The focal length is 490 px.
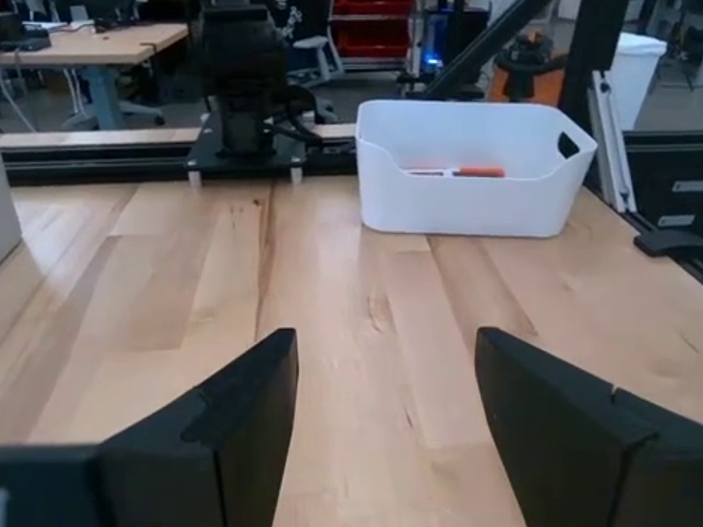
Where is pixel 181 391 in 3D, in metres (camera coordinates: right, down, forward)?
(-0.097, 0.073, 0.274)

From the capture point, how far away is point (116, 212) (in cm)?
46.0

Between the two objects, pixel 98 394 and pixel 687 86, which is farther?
pixel 687 86

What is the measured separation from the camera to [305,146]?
1.775ft

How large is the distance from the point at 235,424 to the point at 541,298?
1.073 feet

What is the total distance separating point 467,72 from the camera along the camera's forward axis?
50.8 centimetres

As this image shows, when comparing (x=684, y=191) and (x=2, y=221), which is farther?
(x=684, y=191)

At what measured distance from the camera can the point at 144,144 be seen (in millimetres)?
560

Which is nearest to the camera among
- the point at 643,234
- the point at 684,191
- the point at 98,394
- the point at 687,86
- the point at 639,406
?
the point at 639,406

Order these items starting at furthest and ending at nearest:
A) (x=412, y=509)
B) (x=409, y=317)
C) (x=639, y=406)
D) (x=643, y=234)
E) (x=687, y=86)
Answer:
(x=687, y=86) > (x=643, y=234) > (x=409, y=317) > (x=412, y=509) > (x=639, y=406)

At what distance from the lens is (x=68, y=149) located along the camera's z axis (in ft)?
1.797

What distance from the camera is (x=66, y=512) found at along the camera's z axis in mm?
35

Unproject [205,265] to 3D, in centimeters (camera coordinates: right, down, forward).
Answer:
(-11.6, 0.1, 38.4)

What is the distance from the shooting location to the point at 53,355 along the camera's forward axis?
296mm

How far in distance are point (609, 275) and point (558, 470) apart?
1.143 feet

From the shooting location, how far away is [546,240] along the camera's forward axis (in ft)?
1.383

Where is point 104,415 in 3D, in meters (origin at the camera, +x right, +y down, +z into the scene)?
(-0.134, 0.082, 0.259)

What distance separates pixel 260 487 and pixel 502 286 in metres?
0.314

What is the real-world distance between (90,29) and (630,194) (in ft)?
7.093

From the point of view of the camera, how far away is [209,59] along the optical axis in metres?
0.455

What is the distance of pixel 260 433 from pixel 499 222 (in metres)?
0.369

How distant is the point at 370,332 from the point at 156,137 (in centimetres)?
47.0

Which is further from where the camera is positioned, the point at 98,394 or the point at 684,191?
the point at 684,191
